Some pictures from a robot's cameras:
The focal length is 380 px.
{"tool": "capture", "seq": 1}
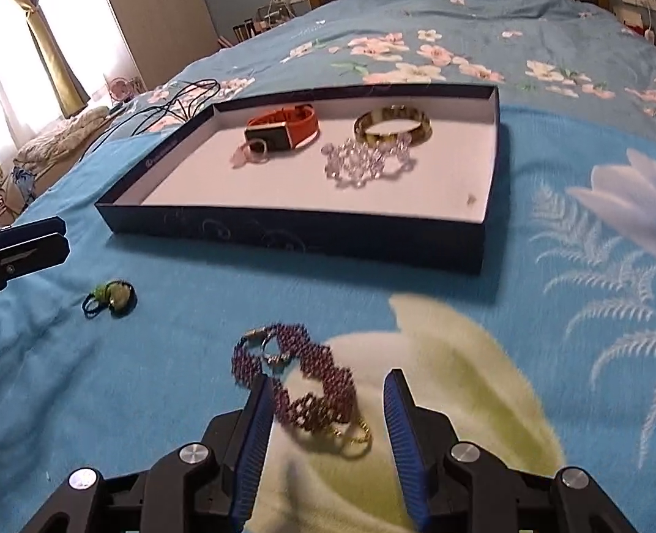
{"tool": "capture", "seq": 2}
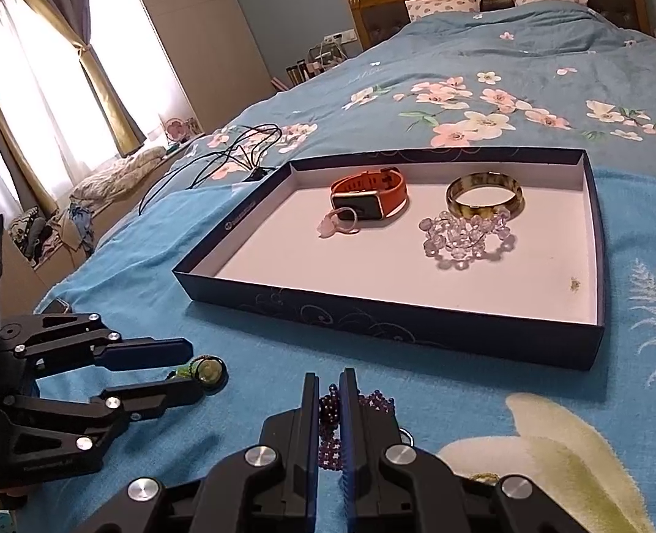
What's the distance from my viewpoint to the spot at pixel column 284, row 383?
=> About 20.6 centimeters.
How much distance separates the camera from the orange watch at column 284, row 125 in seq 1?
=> About 29.0 centimeters.
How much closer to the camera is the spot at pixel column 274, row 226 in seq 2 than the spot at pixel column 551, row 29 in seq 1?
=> 48.1 centimeters.
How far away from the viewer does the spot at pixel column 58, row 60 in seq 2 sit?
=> About 175.9 centimeters.
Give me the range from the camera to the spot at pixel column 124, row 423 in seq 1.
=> About 15.6 centimeters.
